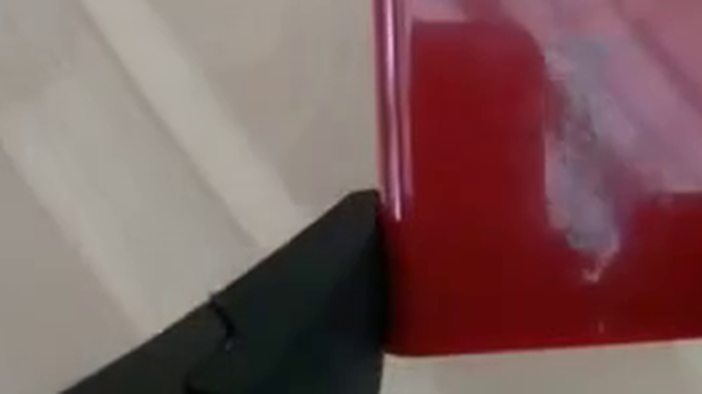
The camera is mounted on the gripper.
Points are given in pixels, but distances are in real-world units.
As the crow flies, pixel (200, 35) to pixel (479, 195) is 133 millimeters.
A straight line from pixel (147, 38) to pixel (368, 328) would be 141 millimeters long.
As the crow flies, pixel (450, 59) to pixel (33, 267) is 151 millimeters.
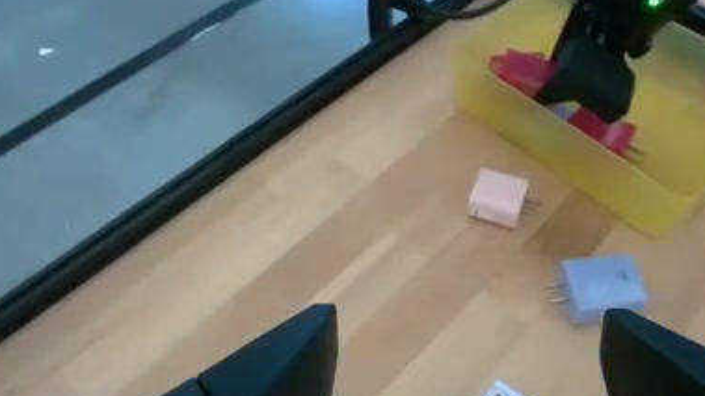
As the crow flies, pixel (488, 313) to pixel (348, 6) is 1807 millimeters.
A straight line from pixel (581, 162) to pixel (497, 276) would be 124 millimeters long.
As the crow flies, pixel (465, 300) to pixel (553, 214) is 116 millimeters.
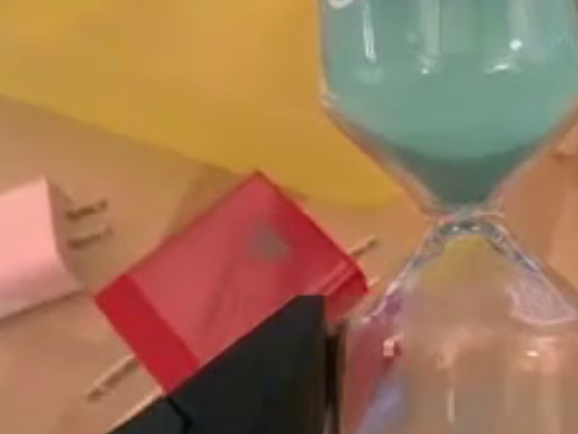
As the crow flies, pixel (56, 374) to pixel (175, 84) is 110 millimeters.
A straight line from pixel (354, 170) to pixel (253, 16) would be 117 millimeters long.
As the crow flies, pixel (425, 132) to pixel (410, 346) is 24 millimeters.
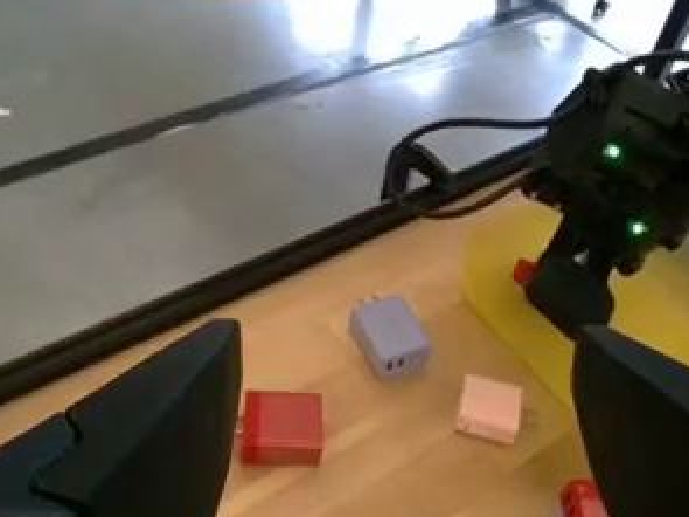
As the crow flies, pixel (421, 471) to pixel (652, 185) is 252 millimeters.
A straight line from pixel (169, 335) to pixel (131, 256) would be 1236 millimeters long.
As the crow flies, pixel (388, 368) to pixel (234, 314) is 135 millimeters.
